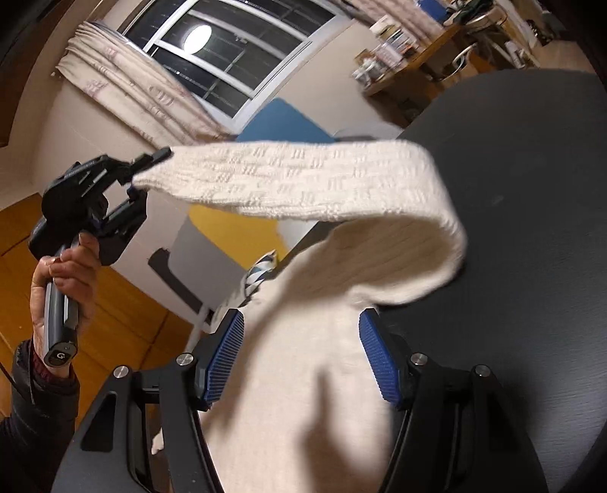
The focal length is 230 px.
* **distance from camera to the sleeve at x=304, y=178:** 16.6 cm
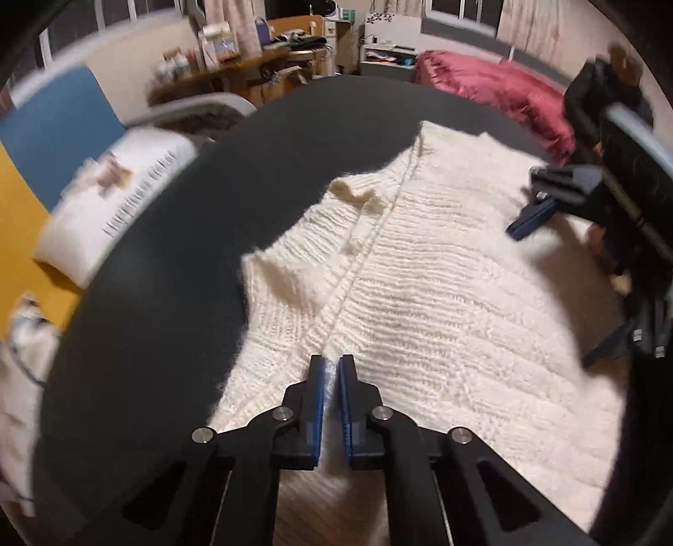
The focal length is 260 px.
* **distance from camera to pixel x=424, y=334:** 12.4 cm
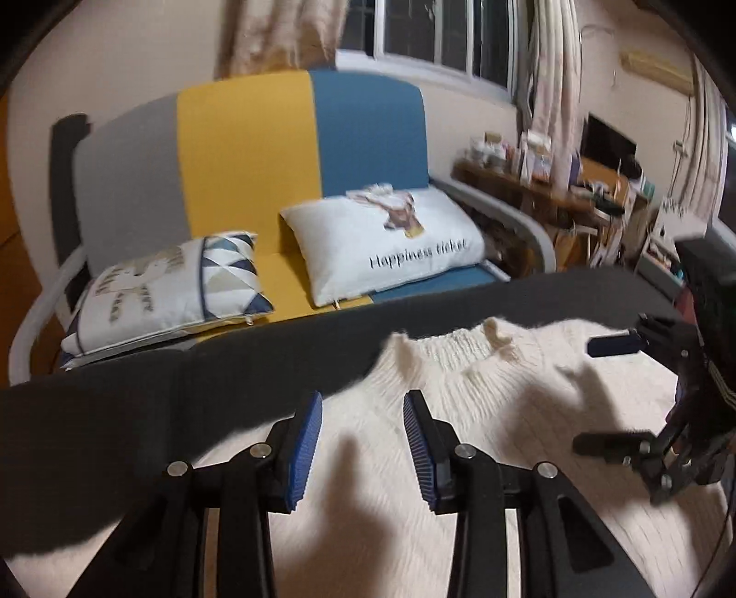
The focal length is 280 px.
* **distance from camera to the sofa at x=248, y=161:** 61.4 cm
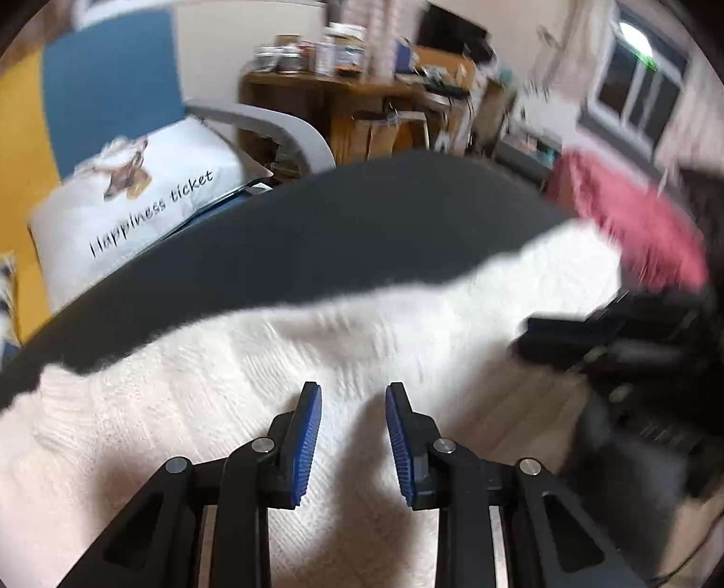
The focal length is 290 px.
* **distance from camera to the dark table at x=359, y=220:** 23.0 cm
